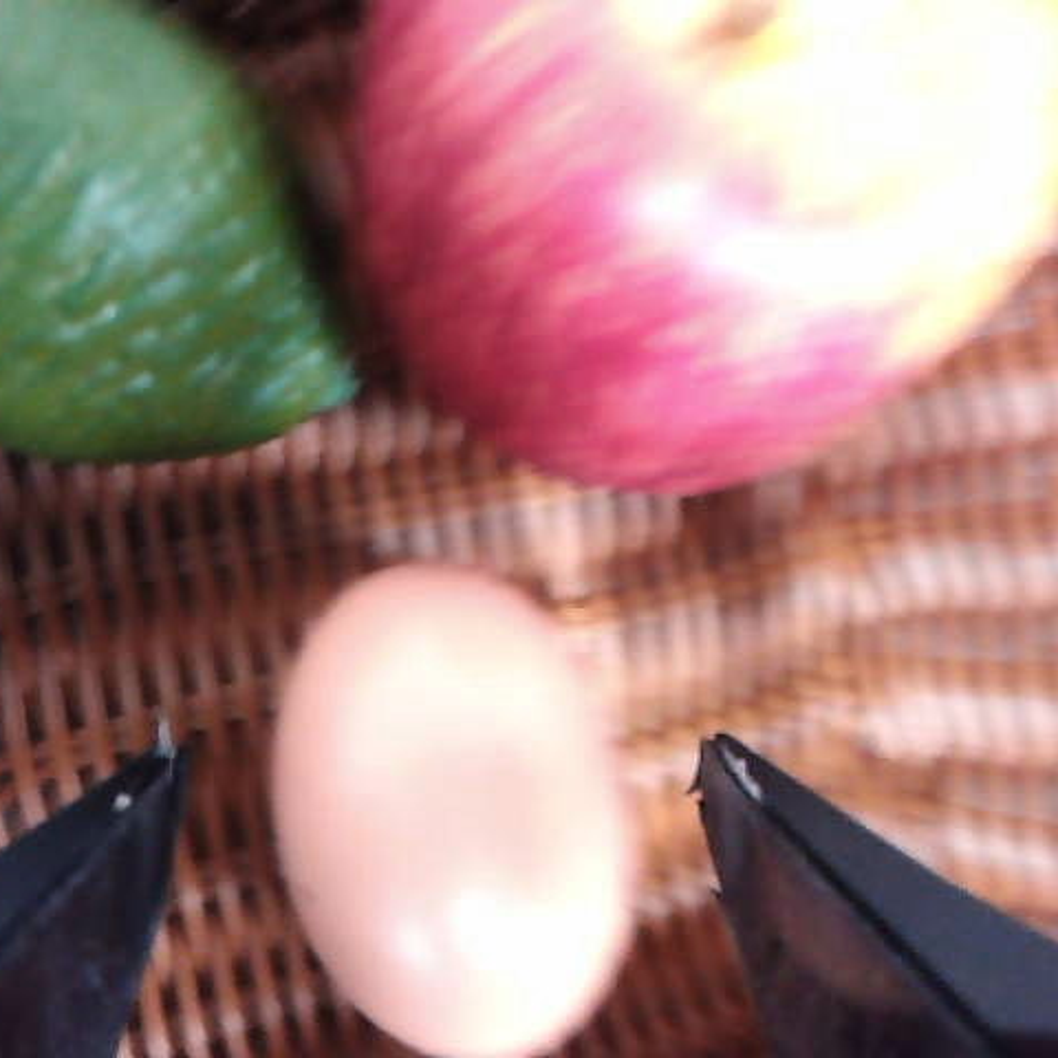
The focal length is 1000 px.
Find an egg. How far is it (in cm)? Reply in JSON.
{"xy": [452, 821], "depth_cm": 10.8}
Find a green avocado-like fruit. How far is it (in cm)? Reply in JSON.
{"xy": [16, 208], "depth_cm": 9.1}
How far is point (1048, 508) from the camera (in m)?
0.128
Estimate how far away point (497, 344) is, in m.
0.096
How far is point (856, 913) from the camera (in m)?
0.085
